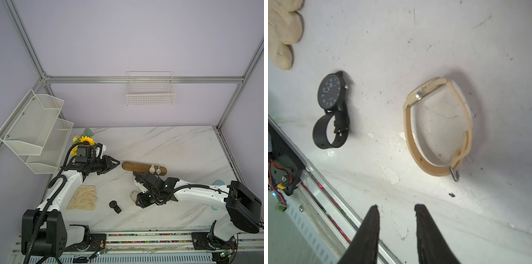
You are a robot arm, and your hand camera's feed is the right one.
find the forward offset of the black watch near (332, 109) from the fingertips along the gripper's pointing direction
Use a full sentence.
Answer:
Projected onto the approach axis, the distance from the fingertips to the black watch near (332, 109) comes to 9.7 cm.
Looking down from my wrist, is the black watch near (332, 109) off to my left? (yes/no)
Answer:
Yes
